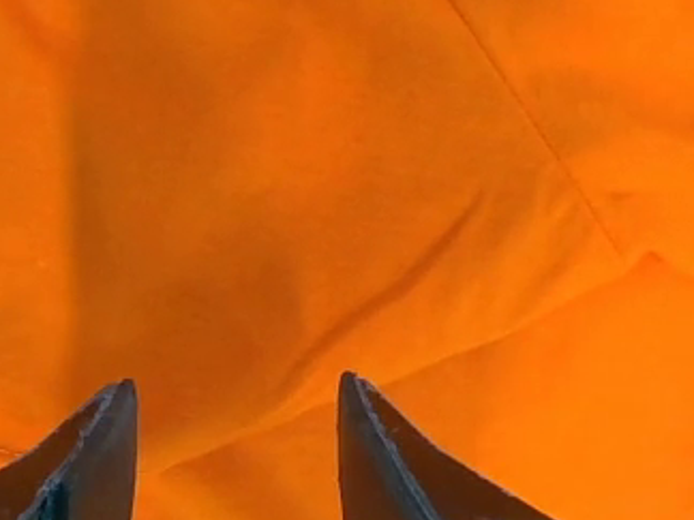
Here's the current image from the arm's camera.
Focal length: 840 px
Query: So how far away from us is the spot at pixel (352, 362) in this picture? Report lengths in centimeters. A rough figure will do.
Result: 18 cm.
Query: What's the range from the camera to the spot at pixel (155, 264)? Report lengths in centimeters. A rough figure will do.
Result: Close to 17 cm.
Query: Depth of the spot at pixel (144, 437) from the viewer? Report lengths in centimeters. A rough figure will do.
Result: Around 17 cm.
Query: Going by depth from the camera, is the spot at pixel (335, 191) the nearer one relative to the spot at pixel (433, 386)?
Result: yes
Query: Give me the depth of the spot at pixel (480, 304). Report lengths in centimeters. A rough figure will do.
Result: Maybe 19 cm.
Query: Compute the depth of the spot at pixel (236, 465) in camera coordinates. Report lengths in centimeters. A rough figure will do.
Result: Around 19 cm.
